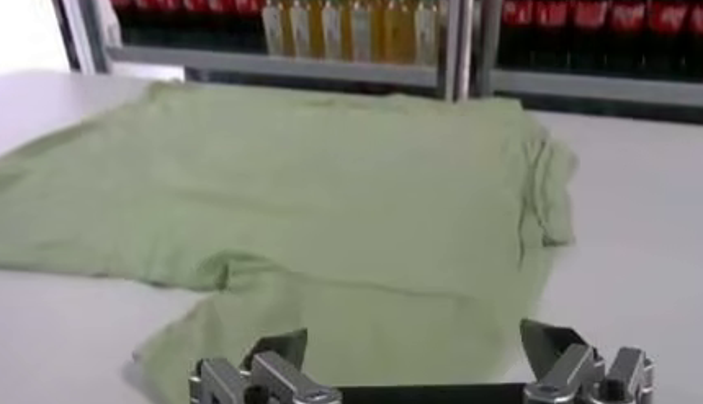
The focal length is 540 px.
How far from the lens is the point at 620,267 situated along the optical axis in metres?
0.384

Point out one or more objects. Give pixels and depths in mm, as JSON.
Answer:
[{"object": "shirt", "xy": [283, 208], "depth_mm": 483}]

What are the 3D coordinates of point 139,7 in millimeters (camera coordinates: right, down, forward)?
(-515, -477, 1399)

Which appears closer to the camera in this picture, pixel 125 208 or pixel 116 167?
pixel 125 208

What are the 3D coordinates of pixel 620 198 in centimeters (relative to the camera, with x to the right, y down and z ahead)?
(24.7, -0.3, 47.5)

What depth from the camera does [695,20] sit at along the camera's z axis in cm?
96.7

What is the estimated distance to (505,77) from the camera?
3.642 ft

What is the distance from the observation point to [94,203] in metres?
0.498

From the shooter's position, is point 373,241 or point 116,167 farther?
point 116,167

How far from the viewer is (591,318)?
1.103 feet

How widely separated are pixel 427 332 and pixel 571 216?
0.200 metres

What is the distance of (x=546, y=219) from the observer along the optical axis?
1.449 ft

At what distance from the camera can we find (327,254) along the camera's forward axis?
0.413 metres

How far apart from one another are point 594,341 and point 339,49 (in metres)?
1.043

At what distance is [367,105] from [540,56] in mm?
566

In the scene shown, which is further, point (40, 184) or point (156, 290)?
point (40, 184)

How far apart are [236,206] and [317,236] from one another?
0.096 meters

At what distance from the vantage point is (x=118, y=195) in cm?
51.5
